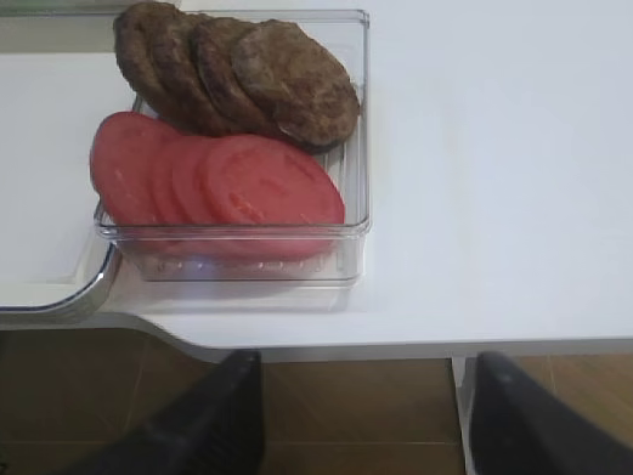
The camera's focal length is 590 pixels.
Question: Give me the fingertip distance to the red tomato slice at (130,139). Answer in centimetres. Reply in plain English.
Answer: Straight-line range from the fingertips to the red tomato slice at (130,139): 24.7 centimetres.

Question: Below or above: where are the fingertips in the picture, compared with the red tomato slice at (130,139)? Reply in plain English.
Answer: The fingertips appear below the red tomato slice at (130,139) in the picture.

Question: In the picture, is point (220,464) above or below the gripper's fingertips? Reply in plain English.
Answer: Point (220,464) appears below the gripper's fingertips in the picture.

